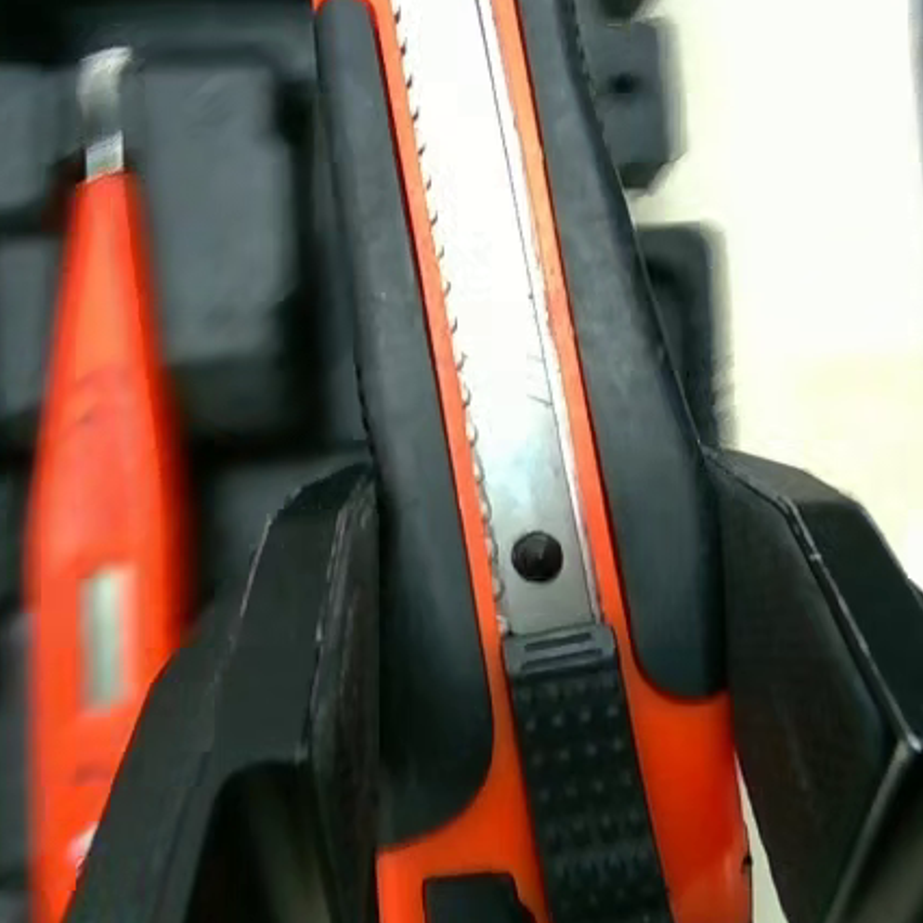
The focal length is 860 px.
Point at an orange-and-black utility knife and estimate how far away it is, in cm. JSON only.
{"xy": [566, 837], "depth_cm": 7.8}
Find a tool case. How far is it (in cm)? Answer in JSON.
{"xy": [224, 137], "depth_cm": 10.9}
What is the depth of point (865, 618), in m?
0.061
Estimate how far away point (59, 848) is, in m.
0.090
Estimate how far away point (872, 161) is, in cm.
15.3
